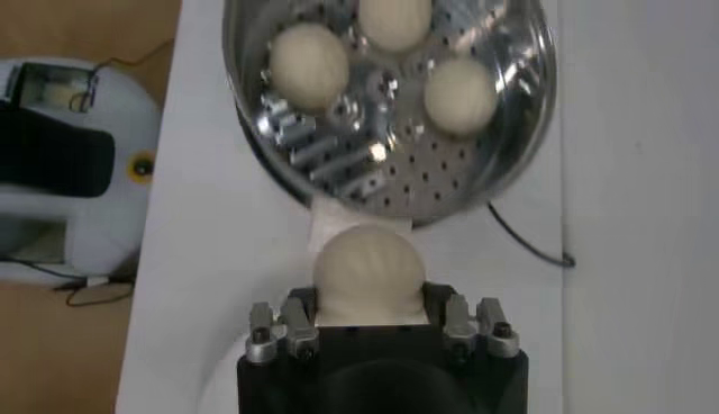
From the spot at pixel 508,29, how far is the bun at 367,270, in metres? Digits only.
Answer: 0.302
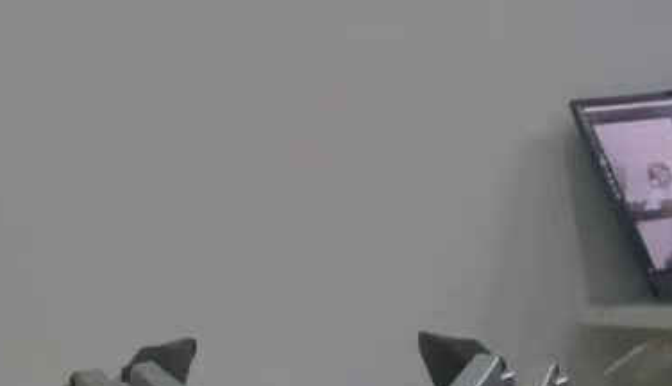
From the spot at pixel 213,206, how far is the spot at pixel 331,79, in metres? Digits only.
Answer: 0.209
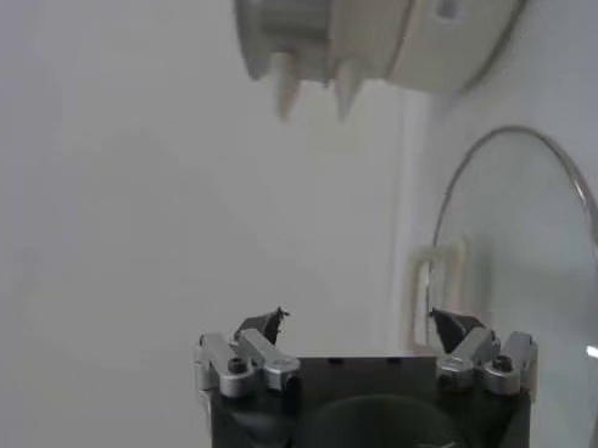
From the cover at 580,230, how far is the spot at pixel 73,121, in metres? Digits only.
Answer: 0.709
